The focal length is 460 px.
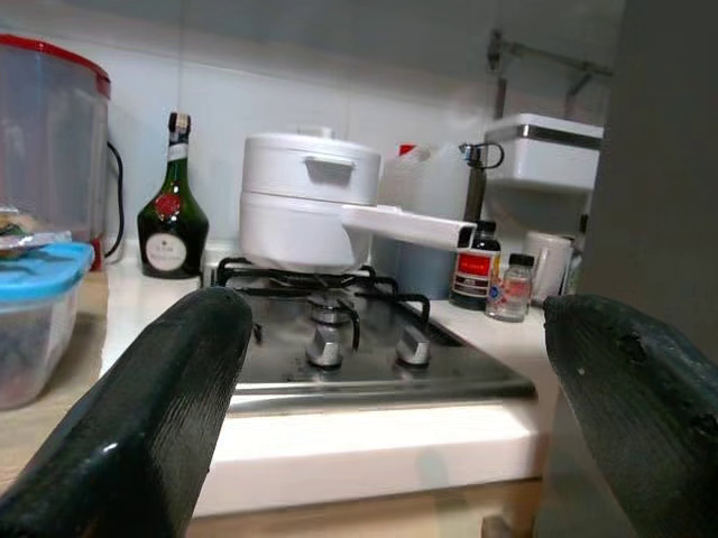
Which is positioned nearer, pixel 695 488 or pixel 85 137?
pixel 695 488

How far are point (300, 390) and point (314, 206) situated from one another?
0.291m

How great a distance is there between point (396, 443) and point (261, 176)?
390 millimetres

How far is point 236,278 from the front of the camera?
0.590 m

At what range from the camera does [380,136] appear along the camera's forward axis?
33.34 inches

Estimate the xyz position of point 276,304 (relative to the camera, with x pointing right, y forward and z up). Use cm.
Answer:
(-9.0, 50.1, -4.5)

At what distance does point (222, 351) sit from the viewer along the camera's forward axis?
3.29 inches

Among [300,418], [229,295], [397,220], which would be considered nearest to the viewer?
[229,295]

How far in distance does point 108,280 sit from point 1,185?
158 mm

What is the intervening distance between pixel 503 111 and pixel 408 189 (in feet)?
1.079

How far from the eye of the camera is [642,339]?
72 millimetres

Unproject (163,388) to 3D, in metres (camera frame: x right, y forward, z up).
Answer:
(-0.027, 0.062, -0.017)

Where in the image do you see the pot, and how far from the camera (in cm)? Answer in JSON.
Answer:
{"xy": [307, 202], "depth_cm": 56.2}

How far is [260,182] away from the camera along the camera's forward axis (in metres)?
0.574

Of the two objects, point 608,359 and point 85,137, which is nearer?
point 608,359

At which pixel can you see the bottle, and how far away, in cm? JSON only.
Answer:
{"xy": [172, 209], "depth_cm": 64.1}

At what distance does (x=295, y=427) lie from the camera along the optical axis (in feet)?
0.954

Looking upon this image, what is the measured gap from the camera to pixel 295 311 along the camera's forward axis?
483 millimetres

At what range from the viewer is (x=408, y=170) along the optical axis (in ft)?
2.419

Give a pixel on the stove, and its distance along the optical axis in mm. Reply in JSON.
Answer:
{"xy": [338, 348], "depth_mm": 358}
